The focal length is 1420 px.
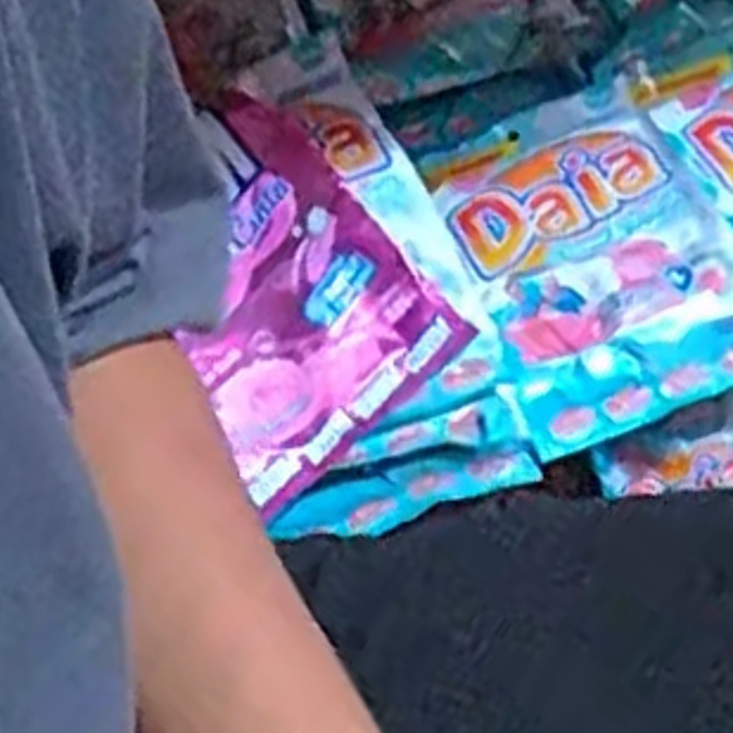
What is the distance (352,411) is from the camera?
68.7cm

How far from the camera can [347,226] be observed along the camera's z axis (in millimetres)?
695

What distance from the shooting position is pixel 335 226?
0.70 meters

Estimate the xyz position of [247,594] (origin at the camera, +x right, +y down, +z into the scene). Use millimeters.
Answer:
(-35, 67, 418)

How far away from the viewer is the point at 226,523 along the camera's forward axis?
0.43 m

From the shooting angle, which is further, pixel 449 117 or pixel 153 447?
pixel 449 117

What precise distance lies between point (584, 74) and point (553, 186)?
0.273 feet

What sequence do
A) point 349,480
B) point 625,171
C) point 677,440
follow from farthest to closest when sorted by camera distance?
point 677,440 > point 625,171 > point 349,480

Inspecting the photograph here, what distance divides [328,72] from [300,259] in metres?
0.14

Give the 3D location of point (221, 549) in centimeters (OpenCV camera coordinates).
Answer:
(-4.3, 5.5, 42.6)

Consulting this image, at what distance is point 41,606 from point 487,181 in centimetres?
52.4

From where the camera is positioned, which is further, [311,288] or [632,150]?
[632,150]

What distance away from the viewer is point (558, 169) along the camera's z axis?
802 millimetres

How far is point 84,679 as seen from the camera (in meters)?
0.35

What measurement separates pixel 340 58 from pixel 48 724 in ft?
1.72

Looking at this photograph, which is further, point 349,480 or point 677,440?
point 677,440

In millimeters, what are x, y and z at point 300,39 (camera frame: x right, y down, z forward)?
(-36, -181, 798)

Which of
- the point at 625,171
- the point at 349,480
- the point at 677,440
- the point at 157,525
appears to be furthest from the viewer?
the point at 677,440

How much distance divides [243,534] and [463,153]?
433mm

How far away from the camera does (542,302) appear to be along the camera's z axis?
747 millimetres

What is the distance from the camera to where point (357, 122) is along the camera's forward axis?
75.4 centimetres

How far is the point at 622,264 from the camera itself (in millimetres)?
743
